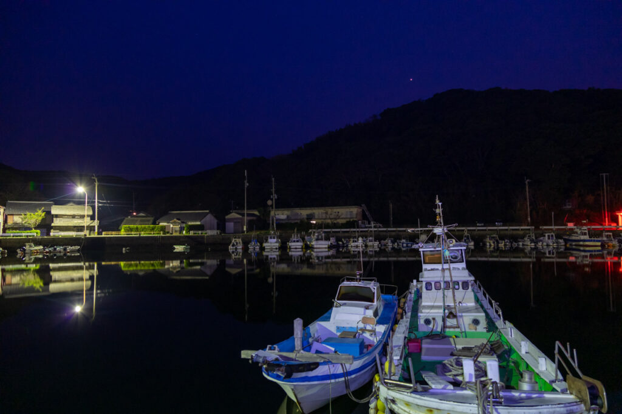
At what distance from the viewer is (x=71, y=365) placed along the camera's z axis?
1227cm

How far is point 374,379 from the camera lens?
905 cm

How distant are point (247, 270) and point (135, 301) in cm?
1503

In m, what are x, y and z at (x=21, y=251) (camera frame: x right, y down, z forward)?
(-45.42, 7.01, 59.28)

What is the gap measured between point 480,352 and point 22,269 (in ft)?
147

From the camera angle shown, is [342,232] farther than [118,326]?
Yes

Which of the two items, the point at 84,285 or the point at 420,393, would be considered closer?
the point at 420,393

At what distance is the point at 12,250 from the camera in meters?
61.3

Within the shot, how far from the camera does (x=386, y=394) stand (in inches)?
278

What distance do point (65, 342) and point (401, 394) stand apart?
13896 mm

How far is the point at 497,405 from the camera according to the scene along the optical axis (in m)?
6.13

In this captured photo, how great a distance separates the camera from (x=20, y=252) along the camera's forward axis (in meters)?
58.4

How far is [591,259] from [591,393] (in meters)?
42.9

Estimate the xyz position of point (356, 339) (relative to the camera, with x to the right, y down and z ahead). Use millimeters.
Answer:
(1217, 3521, 10023)

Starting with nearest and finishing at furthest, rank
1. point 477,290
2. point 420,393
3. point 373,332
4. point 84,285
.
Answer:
point 420,393, point 373,332, point 477,290, point 84,285

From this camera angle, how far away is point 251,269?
38.2 meters

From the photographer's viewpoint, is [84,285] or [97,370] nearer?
[97,370]

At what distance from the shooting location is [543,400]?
630 centimetres

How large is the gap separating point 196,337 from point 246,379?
17.3 feet

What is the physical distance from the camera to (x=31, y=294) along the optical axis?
25000mm

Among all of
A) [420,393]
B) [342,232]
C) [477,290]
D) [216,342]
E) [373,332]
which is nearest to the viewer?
[420,393]

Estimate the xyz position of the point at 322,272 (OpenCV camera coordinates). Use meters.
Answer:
(1.04, 6.13, 35.12)

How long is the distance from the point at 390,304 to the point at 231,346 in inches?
255
